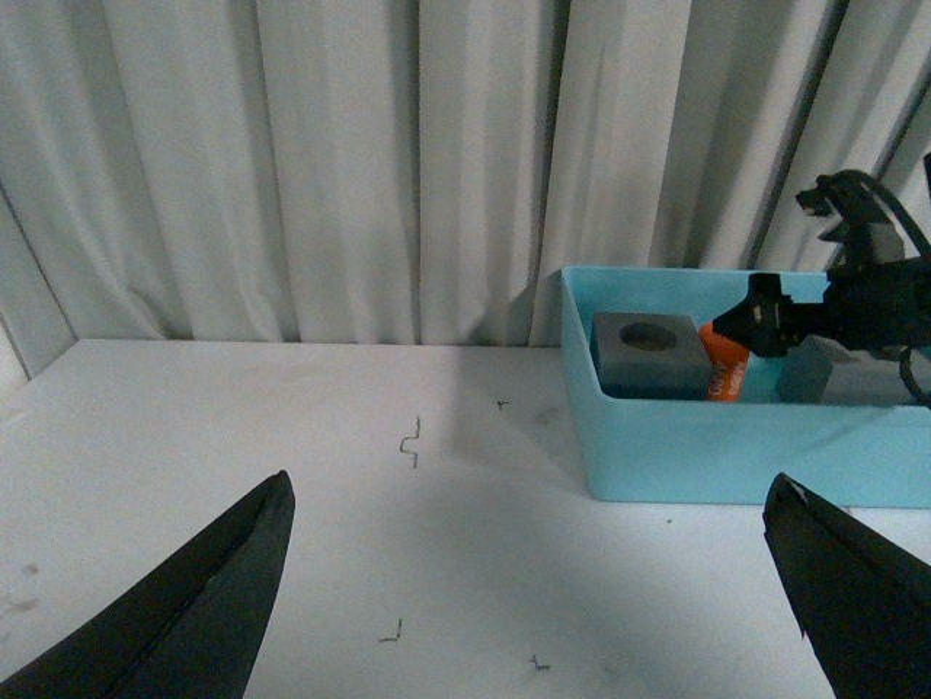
Query: Tool tip moves 100 millimetres along its heading. Still short of the box seen at column 700, row 457 afterwards?
Result: yes
Query: Please report the left/right offset of the box seen at column 700, row 457 from the gripper. I need it in mm.
Result: Estimate: 164 millimetres to the right.
